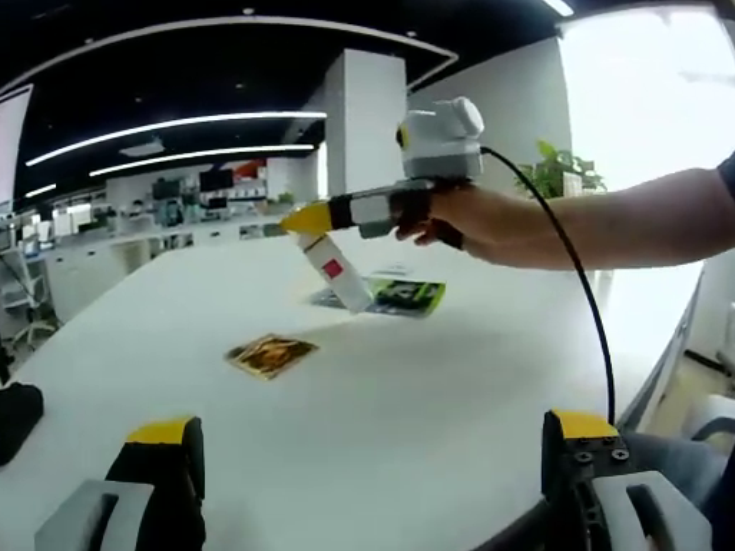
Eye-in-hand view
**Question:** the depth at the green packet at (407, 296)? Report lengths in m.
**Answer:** 0.379

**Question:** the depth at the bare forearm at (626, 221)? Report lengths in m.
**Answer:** 0.169

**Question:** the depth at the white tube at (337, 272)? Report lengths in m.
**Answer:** 0.293

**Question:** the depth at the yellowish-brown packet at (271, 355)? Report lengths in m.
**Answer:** 0.247

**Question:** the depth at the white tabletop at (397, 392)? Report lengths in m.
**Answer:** 0.197

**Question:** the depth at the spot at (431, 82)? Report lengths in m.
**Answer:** 3.207

